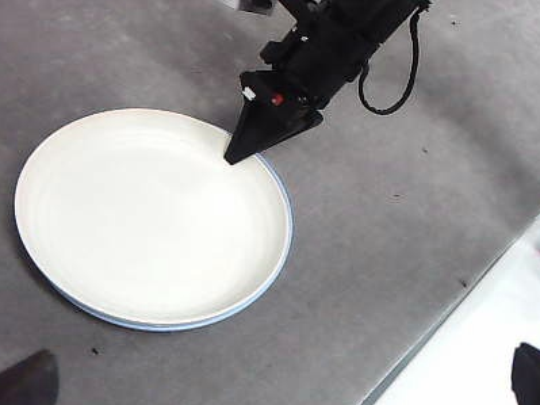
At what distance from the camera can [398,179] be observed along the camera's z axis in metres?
0.612

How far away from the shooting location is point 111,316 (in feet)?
1.425

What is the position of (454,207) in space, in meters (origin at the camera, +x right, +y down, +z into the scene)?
(0.183, 0.005, 0.607)

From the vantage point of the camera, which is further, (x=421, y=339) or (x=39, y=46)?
(x=39, y=46)

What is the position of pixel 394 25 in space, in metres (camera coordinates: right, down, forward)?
(0.092, -0.131, 0.456)

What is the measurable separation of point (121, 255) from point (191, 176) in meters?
0.099

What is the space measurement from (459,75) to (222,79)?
0.304m

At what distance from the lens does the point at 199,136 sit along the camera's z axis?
22.07 inches

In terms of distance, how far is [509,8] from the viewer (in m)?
0.881

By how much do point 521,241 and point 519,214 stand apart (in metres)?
0.036

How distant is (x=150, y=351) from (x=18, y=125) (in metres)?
0.236

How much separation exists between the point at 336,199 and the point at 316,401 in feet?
0.648

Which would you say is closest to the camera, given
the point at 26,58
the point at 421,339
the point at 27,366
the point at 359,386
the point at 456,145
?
the point at 27,366

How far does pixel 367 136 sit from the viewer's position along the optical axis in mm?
639

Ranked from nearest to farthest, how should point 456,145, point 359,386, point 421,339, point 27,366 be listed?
point 27,366 → point 359,386 → point 421,339 → point 456,145

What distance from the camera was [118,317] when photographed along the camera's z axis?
43.4 cm

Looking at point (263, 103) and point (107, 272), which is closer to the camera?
point (107, 272)

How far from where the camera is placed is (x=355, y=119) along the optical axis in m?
0.651

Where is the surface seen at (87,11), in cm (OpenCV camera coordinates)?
(-18.9, -19.8, 64.9)

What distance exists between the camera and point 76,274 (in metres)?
0.459

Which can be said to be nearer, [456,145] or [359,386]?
[359,386]

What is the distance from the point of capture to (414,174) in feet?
2.040

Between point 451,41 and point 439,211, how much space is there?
0.977 feet
